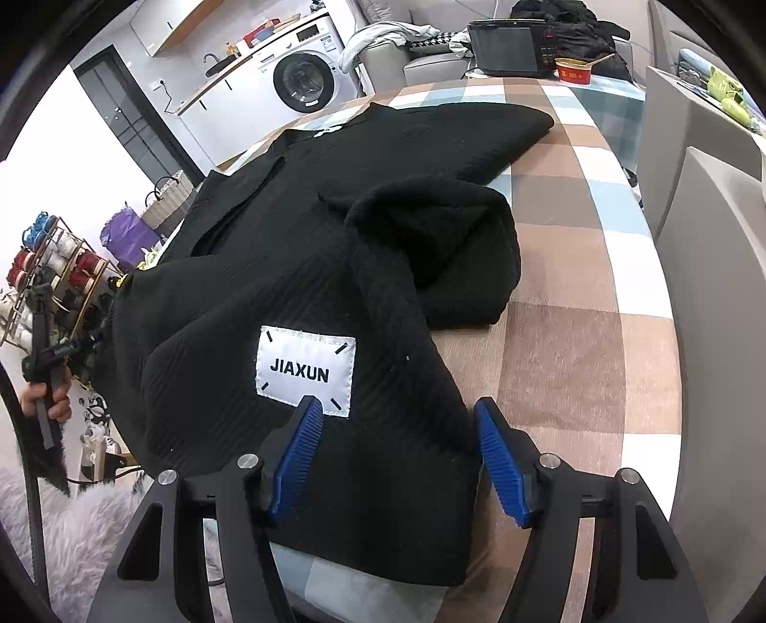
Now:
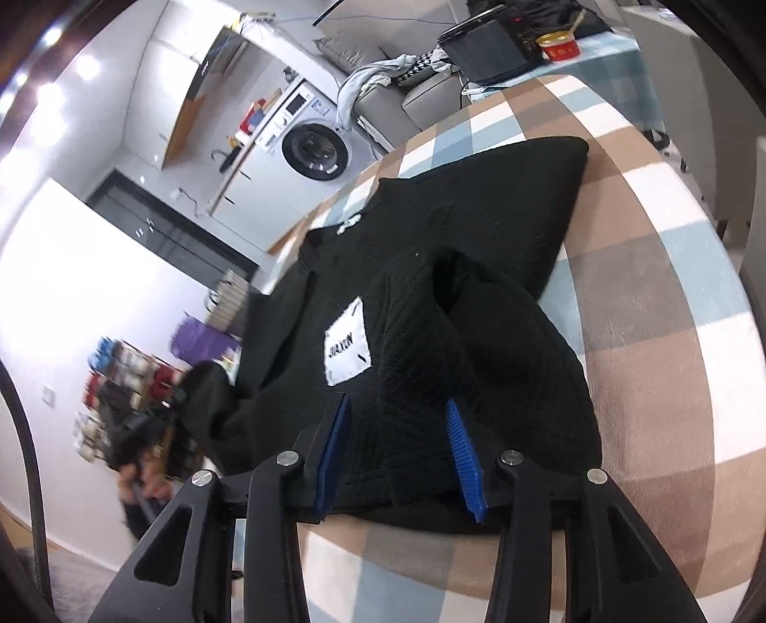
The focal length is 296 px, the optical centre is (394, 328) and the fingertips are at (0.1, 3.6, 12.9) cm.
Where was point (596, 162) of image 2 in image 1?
[555, 135]
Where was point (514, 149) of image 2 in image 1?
[495, 106]
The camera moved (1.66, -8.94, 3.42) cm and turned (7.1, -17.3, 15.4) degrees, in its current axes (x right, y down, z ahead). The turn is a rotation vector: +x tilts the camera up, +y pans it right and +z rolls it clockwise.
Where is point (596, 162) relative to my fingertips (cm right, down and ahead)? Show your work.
Match in image 1: (555, 135)
Lens distortion: too large to triangulate
Depth ≈ 16.2 cm
Right of the camera ≈ 15.7 cm
Down from the camera ≈ -12.9 cm
From the fingertips = (right, down, depth) − fingertips = (15.7, -12.9, 16.2) − (0.1, 3.6, 12.9) = (15.6, -16.5, 3.3) cm
Between the fingers? no
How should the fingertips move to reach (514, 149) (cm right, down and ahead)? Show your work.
Match in image 1: (495, 106)
Lens distortion: too large to triangulate
Depth ≈ 21.3 cm
Right of the camera ≈ 10.7 cm
Down from the camera ≈ -16.0 cm
From the fingertips = (right, down, depth) − fingertips = (10.7, -16.0, 21.3) − (0.1, 3.6, 12.9) = (10.6, -19.6, 8.4) cm
Between the fingers? no
